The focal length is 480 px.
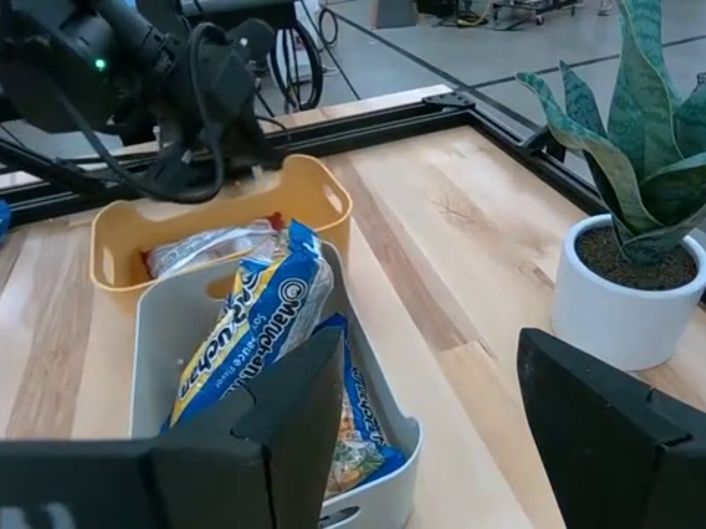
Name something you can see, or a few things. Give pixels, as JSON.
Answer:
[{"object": "clear tray", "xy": [153, 366]}]

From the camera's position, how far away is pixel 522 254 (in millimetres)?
461

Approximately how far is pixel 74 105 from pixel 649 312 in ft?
1.34

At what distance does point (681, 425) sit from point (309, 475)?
0.06m

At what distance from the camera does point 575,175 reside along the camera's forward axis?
0.53 metres

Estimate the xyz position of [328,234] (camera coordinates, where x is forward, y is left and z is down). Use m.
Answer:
(0.381, 0.019, -0.024)

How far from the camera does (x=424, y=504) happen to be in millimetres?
281

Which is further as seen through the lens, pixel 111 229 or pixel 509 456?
pixel 111 229

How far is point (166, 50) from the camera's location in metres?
0.37

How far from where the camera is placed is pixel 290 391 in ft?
0.24

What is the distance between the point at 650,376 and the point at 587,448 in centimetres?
31.8

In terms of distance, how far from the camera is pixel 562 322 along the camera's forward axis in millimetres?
360

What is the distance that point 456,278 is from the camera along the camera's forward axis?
1.457 ft

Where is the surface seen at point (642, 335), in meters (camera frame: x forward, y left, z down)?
(0.315, -0.201, 0.050)

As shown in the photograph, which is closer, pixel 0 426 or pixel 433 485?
pixel 433 485

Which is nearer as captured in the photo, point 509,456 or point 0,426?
point 509,456

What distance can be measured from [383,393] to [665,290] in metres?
0.20

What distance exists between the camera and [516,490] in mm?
281
